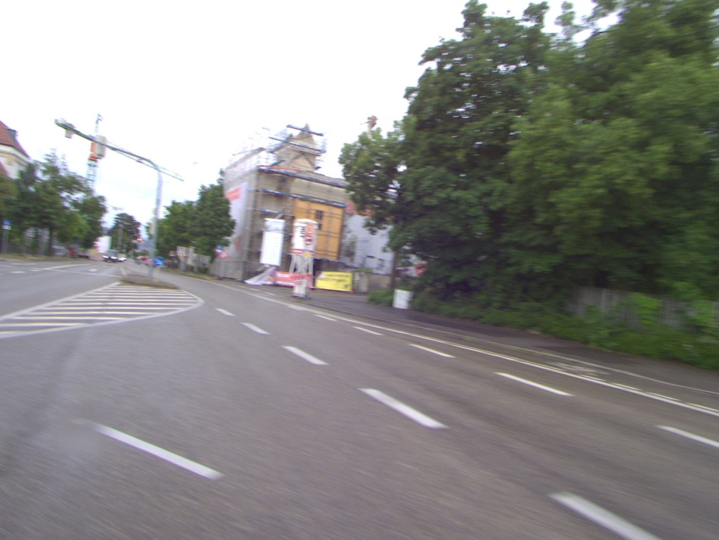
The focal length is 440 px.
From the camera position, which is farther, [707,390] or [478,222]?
[478,222]

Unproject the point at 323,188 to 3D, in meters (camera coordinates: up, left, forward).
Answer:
(8.73, 4.07, 49.73)

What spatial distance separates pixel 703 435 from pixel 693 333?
964 centimetres

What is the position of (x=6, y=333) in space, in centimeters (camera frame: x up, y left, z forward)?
(-93, 536, 655)

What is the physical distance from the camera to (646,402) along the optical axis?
8.09m

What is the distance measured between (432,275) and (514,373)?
49.6 feet

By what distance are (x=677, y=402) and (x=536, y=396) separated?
122 inches

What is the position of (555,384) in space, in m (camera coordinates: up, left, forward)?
(-2.17, -3.86, 8.82)

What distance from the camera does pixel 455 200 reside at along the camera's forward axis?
62.5 feet

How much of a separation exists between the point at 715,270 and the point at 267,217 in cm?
3922

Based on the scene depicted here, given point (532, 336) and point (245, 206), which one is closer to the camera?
point (532, 336)

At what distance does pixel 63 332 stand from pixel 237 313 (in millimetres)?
6797

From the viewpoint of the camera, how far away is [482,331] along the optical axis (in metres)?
17.8

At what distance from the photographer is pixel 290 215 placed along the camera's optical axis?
156 ft

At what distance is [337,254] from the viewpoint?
162ft

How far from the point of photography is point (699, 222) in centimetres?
1414

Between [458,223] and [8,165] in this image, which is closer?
[458,223]

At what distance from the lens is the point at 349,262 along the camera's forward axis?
167 feet

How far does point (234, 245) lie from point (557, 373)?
43645 mm

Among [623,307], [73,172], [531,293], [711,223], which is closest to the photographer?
[711,223]

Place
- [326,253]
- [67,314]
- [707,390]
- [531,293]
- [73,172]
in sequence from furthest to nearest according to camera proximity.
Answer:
1. [73,172]
2. [326,253]
3. [531,293]
4. [707,390]
5. [67,314]

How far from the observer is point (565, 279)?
1756 cm

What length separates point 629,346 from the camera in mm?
14680
